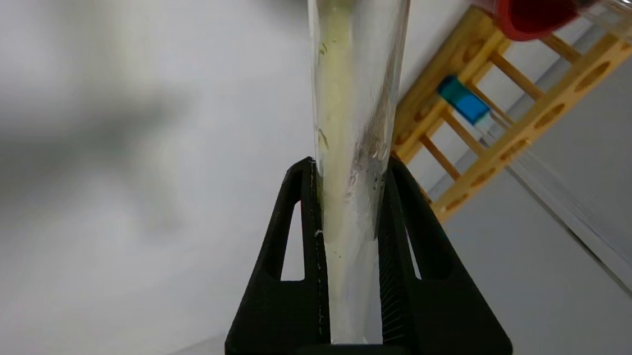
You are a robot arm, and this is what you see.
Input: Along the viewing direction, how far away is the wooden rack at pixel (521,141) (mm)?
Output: 245 mm
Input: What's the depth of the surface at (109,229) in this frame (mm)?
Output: 235 mm
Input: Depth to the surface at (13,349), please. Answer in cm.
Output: 28.4 cm
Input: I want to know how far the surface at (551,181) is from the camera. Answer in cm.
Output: 41.2 cm
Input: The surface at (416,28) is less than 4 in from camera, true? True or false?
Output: false
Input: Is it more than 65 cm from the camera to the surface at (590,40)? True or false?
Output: false
